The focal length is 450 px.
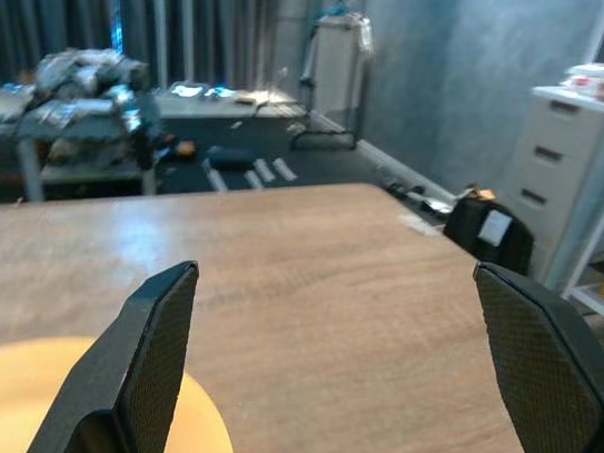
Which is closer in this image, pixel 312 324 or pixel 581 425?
pixel 581 425

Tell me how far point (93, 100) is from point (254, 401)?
155.5 cm

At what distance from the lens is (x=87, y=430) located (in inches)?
2.50

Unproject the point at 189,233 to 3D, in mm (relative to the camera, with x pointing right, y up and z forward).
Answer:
(-116, -7, 463)

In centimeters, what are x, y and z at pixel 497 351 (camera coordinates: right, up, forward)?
(4.2, -2.7, 9.9)

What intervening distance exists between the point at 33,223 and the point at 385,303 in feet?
1.165

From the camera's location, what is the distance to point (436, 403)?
293mm

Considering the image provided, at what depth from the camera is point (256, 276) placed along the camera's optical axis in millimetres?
404

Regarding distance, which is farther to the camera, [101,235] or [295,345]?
[101,235]

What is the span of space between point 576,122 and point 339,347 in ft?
3.673

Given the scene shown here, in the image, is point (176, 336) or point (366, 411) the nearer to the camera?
point (176, 336)

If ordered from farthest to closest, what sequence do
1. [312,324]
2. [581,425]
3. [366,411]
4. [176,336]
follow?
[312,324] → [366,411] → [176,336] → [581,425]

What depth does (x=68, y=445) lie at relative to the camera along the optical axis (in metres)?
0.062

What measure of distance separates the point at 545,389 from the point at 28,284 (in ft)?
1.273

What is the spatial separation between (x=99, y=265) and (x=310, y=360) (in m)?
0.210

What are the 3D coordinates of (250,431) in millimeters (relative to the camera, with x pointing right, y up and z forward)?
(-29, -117, 257)

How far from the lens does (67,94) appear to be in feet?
5.119

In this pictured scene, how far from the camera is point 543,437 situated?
80 millimetres

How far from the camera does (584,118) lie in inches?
44.57

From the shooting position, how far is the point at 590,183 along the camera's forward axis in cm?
114.1

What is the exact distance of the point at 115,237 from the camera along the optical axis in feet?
1.445

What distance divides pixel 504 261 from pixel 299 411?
1.061m

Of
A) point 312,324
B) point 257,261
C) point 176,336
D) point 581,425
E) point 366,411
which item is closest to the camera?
point 581,425
